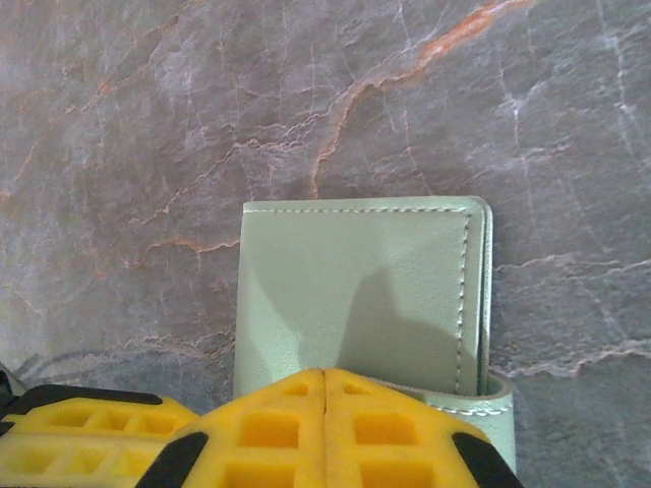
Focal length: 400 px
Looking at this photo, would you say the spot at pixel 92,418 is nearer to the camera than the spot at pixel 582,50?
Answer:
no
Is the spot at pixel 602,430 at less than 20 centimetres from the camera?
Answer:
yes
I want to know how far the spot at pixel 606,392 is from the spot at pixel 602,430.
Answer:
I get 0.8 centimetres.
